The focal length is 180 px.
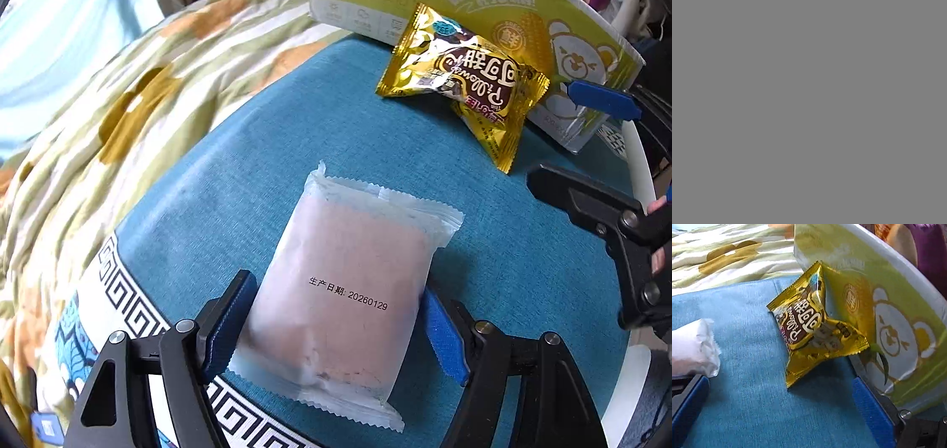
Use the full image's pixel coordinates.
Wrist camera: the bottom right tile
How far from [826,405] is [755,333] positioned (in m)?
0.114

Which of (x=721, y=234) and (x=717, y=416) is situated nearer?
(x=717, y=416)

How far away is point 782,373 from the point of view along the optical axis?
6.86 inches

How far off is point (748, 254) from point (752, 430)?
61.8 centimetres

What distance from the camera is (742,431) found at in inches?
5.31

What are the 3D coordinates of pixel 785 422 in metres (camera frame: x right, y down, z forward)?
(-0.019, 0.080, 0.147)

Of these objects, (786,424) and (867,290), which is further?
(786,424)

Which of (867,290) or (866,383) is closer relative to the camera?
(866,383)

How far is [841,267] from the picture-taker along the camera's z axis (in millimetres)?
148

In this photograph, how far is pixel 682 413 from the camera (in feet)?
0.211

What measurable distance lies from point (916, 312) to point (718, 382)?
0.181 m

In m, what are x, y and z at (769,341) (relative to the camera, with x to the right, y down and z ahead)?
(-0.045, 0.006, 0.194)

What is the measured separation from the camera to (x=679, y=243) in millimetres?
613

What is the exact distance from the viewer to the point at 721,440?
0.412 ft

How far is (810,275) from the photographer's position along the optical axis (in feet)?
0.575

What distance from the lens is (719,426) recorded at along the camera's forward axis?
5.25 inches

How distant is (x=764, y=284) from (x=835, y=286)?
125 mm
